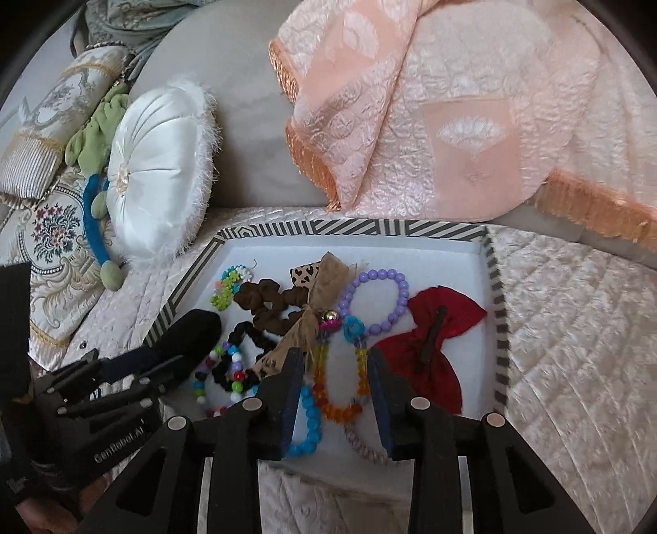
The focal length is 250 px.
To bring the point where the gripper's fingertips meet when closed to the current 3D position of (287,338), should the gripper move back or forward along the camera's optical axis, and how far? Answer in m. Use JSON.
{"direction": "forward", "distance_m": 0.063}

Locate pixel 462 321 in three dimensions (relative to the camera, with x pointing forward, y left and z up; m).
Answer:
(0.176, -0.101, -0.023)

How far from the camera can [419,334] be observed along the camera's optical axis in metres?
0.175

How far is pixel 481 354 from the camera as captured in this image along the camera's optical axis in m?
0.165

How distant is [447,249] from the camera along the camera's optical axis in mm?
234

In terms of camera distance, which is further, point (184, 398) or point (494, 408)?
point (184, 398)

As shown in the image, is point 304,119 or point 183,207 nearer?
point 304,119

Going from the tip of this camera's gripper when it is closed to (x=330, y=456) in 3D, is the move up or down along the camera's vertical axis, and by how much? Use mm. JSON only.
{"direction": "down", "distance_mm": 77}

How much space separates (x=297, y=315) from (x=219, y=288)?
0.119 meters

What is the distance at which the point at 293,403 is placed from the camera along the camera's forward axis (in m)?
0.090

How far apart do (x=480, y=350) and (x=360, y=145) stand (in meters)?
0.237

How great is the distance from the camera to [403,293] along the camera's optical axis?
216 millimetres

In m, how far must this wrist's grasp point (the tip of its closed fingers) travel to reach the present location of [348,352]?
0.071

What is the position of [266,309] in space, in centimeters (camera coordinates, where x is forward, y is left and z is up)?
(23.1, 6.0, -1.6)

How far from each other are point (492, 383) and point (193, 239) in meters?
0.456

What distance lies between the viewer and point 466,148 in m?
0.202

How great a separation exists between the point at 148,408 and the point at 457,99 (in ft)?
1.123

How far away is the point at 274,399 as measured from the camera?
83 millimetres

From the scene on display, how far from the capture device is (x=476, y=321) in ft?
0.573

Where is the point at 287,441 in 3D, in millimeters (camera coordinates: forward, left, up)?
(72, 14, -49)

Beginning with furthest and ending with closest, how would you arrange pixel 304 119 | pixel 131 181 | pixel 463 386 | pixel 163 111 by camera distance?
pixel 131 181
pixel 163 111
pixel 304 119
pixel 463 386

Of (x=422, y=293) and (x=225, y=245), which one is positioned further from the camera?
(x=225, y=245)

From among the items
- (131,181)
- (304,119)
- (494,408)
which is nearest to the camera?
(494,408)

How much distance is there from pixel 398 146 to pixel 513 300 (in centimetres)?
20.7

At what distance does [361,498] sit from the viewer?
0.123 metres

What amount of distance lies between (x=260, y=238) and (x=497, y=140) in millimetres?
300

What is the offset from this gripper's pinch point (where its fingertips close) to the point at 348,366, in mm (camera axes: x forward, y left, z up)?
(61, -12, -21)
